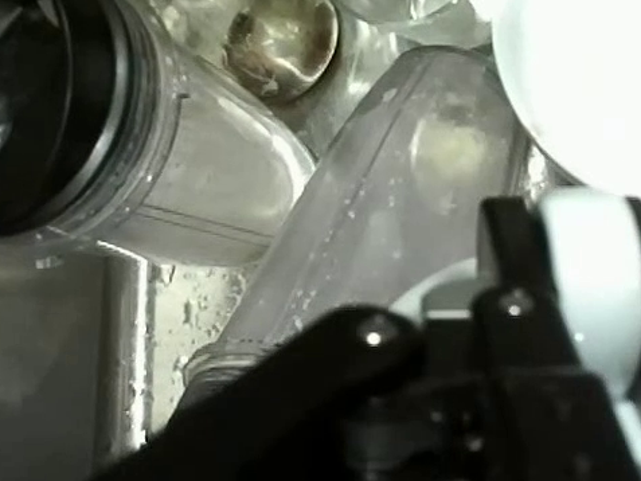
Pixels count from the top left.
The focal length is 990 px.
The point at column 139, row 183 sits 35.1 centimetres from the camera.
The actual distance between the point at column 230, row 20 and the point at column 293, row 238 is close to 19.3 centimetres.
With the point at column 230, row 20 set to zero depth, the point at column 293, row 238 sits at -14.8 centimetres.
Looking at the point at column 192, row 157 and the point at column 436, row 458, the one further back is the point at column 192, row 157.
